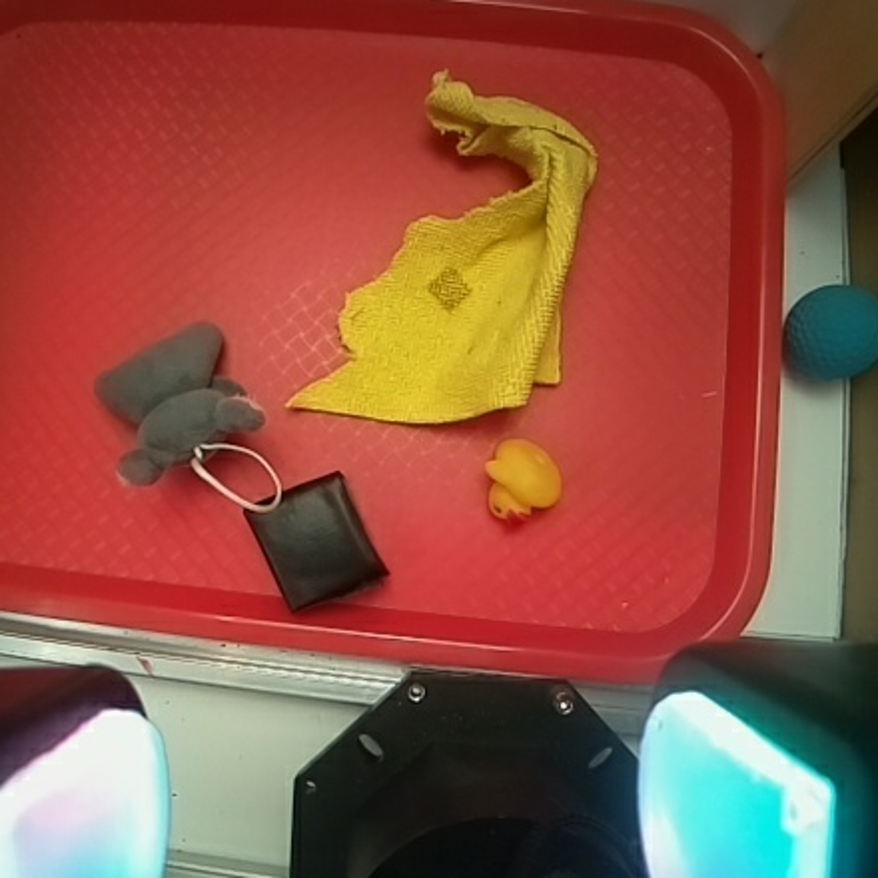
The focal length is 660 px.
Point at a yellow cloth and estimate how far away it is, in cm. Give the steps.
Pixel: (471, 312)
Edge pixels: (408, 424), (549, 111)
Apparent size = √((549 − 408)² + (424 − 111)²) = 343 px
Physical size ≈ 14.6 cm
Distance = focal length × physical size / apparent size = 660 × 14.6 / 343 = 28.1 cm
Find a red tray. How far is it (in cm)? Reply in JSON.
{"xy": [16, 561], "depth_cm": 28.7}
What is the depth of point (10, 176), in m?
0.303
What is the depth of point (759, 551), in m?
0.267
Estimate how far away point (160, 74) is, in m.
0.305
